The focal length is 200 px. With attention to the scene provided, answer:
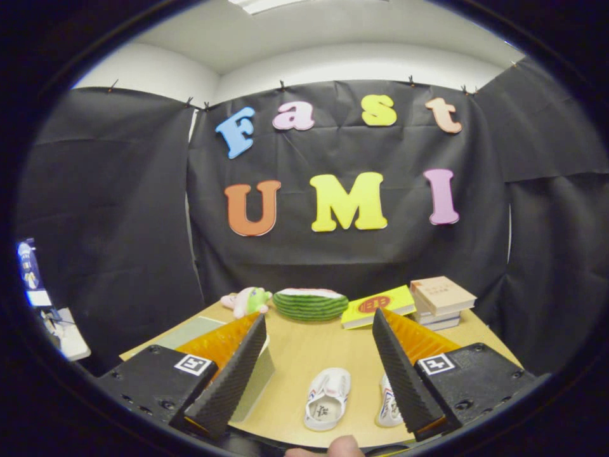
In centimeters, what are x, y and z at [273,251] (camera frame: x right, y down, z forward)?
(-15.5, 12.9, 101.5)

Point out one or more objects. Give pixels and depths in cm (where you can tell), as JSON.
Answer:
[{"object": "small plush toy", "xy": [248, 299], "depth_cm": 76.4}, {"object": "yellow book", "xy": [376, 303], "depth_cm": 69.5}, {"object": "white stand", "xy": [67, 339]}, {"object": "pale grey storage box", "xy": [193, 331]}, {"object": "watermelon-shaped cushion", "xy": [310, 303], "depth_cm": 69.1}, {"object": "wooden table", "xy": [311, 355], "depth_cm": 50.0}]

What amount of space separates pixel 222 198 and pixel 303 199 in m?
0.466

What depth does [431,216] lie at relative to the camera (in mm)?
816

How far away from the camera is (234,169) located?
1.037m

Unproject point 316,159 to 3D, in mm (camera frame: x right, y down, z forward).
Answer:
(56, -383, 941)

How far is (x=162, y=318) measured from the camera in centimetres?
81.1

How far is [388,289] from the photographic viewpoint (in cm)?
89.6

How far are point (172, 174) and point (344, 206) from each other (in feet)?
3.221

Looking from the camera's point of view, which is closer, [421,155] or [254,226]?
[421,155]

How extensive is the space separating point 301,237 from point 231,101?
3.668ft

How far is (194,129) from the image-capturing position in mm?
1061

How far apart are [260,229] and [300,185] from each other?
1.061 ft

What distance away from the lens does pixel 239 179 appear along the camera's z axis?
3.391 feet

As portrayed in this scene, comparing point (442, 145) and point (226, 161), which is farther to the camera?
point (226, 161)

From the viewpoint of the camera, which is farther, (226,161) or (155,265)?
(226,161)

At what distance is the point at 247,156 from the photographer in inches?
40.06

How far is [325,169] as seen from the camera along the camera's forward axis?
93.7cm
